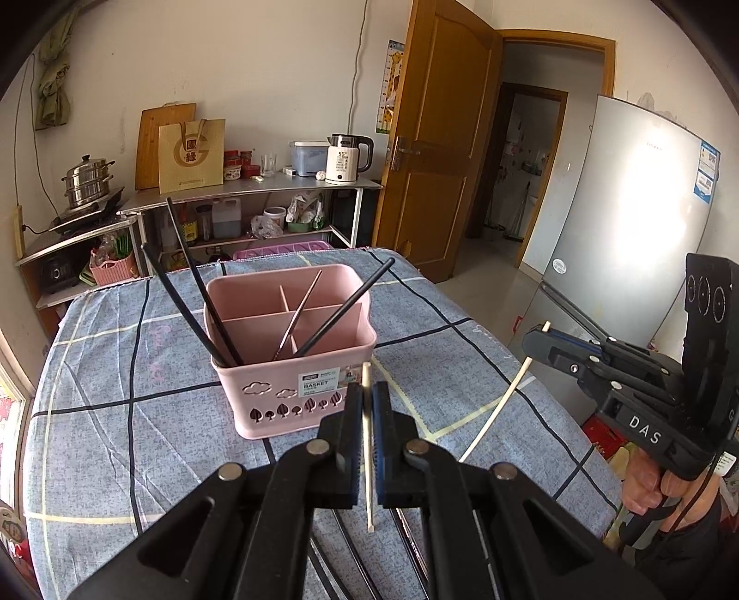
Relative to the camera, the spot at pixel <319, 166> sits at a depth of 130 cm.
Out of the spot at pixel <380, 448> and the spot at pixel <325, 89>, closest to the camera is the spot at pixel <380, 448>.
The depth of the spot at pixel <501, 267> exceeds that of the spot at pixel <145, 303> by 225 cm.
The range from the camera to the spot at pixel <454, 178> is 155 cm.
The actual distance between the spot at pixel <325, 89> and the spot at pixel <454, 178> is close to 95 cm.
